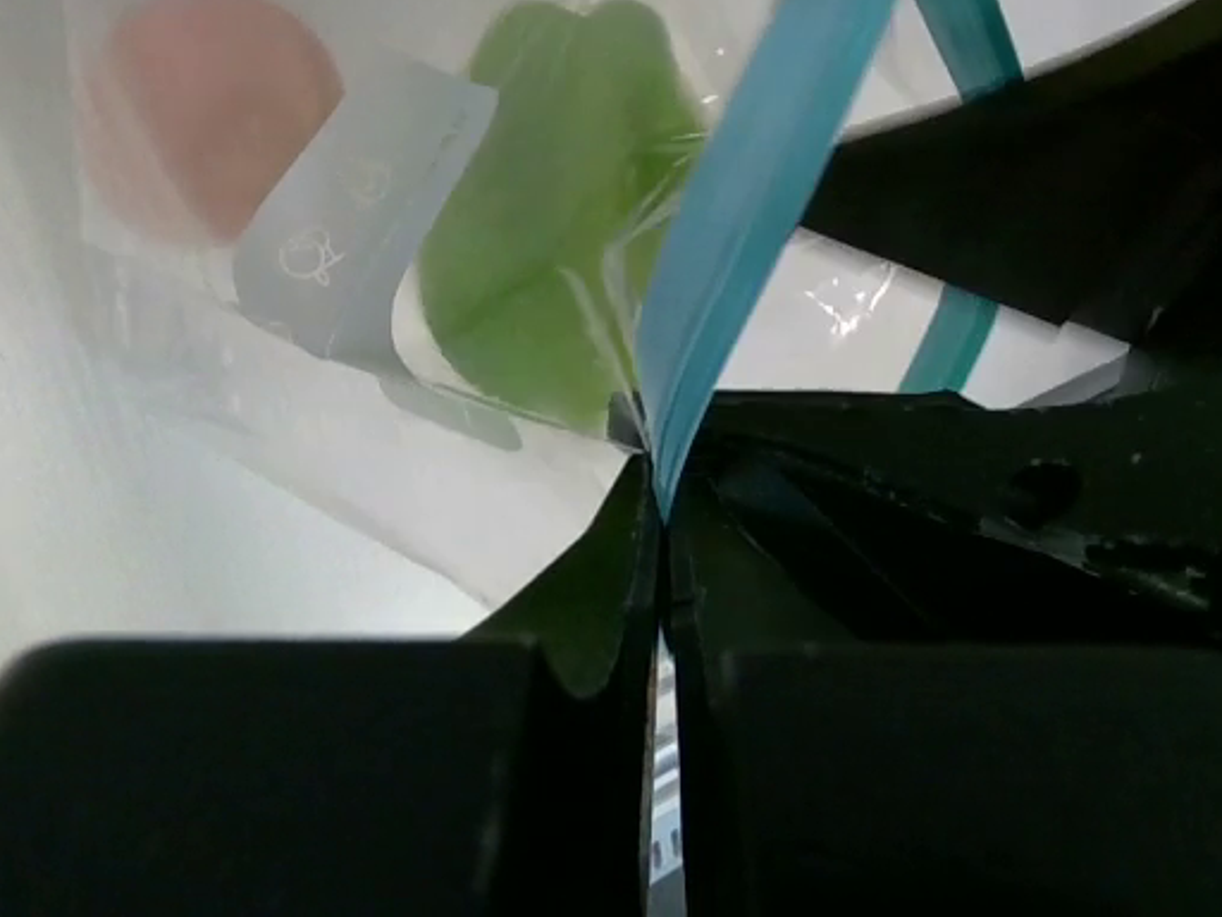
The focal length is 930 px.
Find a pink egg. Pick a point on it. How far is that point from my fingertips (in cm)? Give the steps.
Where the fingertips would meet: at (671, 473), depth ≈ 14.9 cm
Pink egg: at (211, 87), depth ≈ 24.2 cm
Ahead = object depth - fingertip depth = 24.2 - 14.9 = 9.3 cm
Right of the fingertips ≈ -12.2 cm
Down from the fingertips ≈ -8.9 cm
Straight-line distance = sqrt(ahead^2 + right^2 + down^2) = sqrt(9.3^2 + (-12.2)^2 + (-8.9)^2) = 17.7 cm
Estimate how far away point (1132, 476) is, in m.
0.088
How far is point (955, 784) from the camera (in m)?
0.031
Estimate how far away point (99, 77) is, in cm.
22.8
